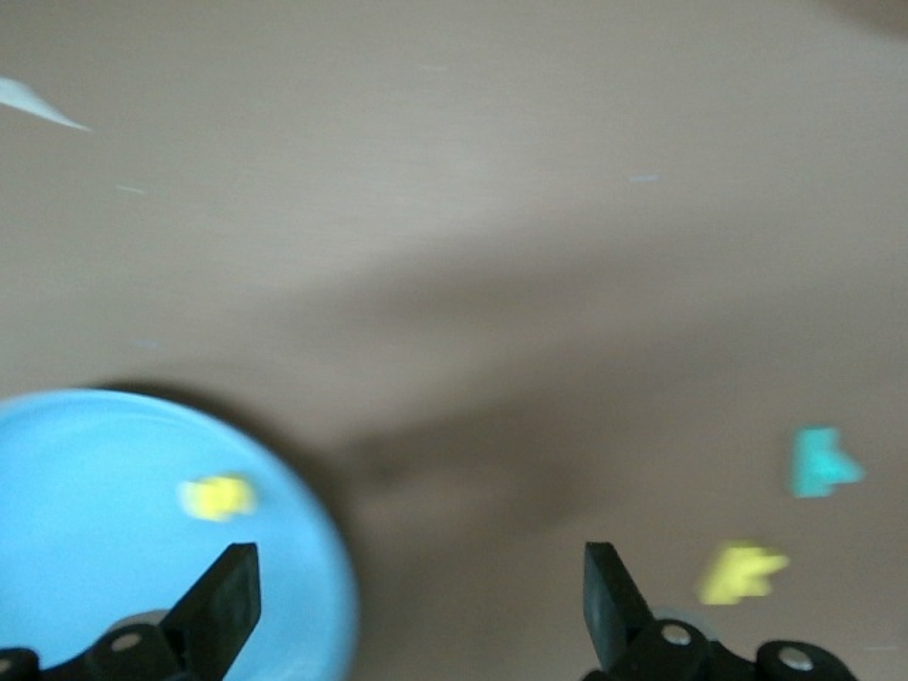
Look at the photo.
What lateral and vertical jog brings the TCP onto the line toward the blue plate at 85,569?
Just 16.5 cm to the left and 5.0 cm down.
